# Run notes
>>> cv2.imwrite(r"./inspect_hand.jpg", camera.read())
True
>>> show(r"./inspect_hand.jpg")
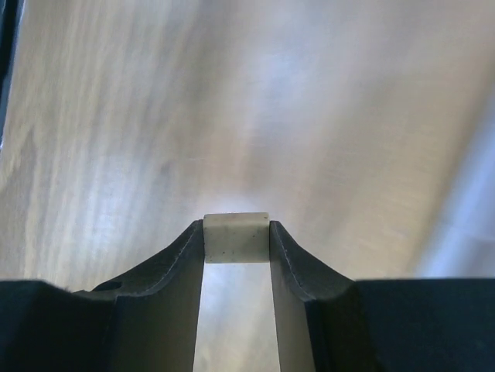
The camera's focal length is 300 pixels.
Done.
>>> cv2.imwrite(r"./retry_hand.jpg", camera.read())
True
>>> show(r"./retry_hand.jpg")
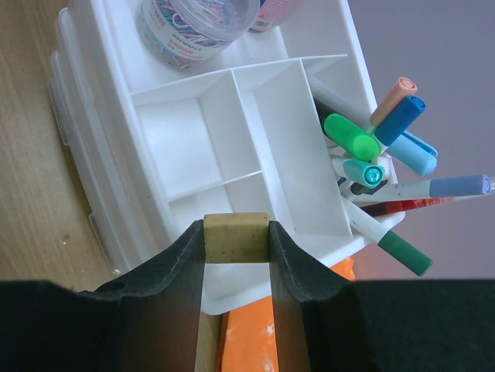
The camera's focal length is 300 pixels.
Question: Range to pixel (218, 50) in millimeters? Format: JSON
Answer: {"estimate_mm": 187}

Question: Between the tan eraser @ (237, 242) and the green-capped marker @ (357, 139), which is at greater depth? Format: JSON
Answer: {"estimate": "green-capped marker"}

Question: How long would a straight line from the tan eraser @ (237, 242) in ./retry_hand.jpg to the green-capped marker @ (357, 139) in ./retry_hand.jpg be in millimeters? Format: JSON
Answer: {"estimate_mm": 92}

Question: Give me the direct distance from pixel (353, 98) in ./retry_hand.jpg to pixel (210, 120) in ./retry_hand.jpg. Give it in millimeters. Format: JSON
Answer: {"estimate_mm": 111}

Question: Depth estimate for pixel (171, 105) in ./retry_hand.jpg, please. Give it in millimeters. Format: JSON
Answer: {"estimate_mm": 198}

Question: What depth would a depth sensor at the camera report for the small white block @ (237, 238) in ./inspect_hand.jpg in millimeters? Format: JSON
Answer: {"estimate_mm": 139}

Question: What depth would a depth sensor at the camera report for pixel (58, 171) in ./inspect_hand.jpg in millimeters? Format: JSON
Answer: {"estimate_mm": 215}

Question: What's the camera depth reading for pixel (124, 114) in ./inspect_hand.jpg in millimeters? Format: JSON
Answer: {"estimate_mm": 210}

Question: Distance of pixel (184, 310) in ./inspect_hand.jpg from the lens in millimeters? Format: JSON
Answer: {"estimate_mm": 98}

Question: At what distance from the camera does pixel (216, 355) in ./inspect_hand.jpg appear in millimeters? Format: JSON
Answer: {"estimate_mm": 267}

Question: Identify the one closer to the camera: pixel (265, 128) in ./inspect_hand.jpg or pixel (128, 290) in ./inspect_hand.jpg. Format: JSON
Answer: {"estimate": "pixel (128, 290) in ./inspect_hand.jpg"}

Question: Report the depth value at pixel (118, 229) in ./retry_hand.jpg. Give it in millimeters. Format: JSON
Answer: {"estimate_mm": 271}

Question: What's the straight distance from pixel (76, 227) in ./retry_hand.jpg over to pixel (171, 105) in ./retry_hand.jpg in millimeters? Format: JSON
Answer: {"estimate_mm": 223}

